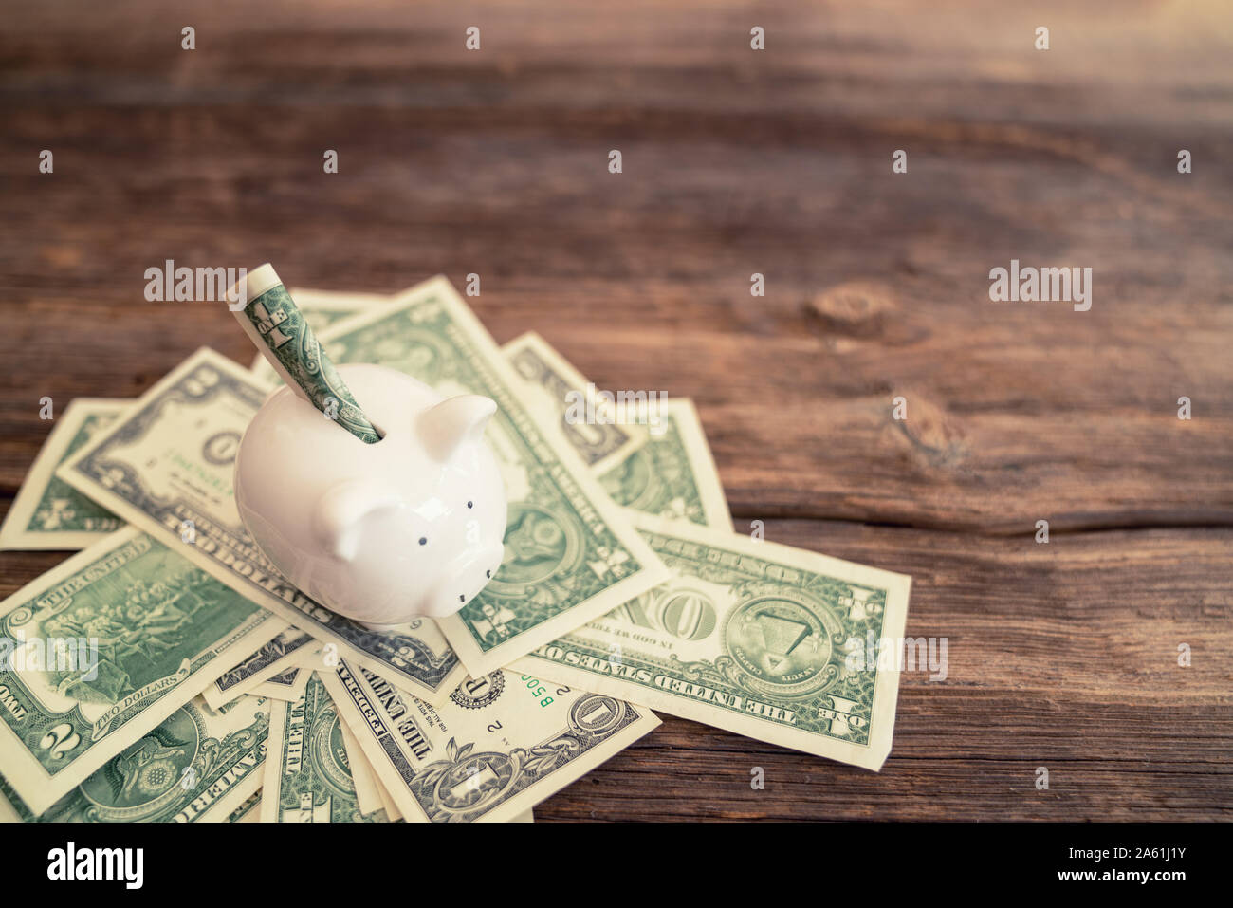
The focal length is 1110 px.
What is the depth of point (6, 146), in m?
0.50
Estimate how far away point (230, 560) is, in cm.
36.2
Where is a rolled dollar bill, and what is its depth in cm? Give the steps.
Position in the image: (296, 350)
Edge pixels: (242, 279), (366, 443)
Size in the image = √((366 - 242)² + (443 - 279)²) = 206 px
Physical size ≈ 5.3 cm
Depth = focal length · physical size / size in the image = 1110 · 5.3 / 206 = 28.6 cm
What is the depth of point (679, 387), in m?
0.42
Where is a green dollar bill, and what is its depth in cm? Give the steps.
Position in the image: (202, 510)
Edge pixels: (124, 415), (432, 699)
Size in the image = √((432 - 124)² + (699 - 415)²) = 419 px
Physical size ≈ 14.4 cm
Depth = focal length · physical size / size in the image = 1110 · 14.4 / 419 = 38.1 cm
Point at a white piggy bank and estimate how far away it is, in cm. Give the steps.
Position in the image: (377, 498)
Edge pixels: (238, 454), (502, 538)
Size in the image = √((502 - 238)² + (538 - 454)²) = 277 px
Physical size ≈ 7.5 cm
Depth = focal length · physical size / size in the image = 1110 · 7.5 / 277 = 30.1 cm
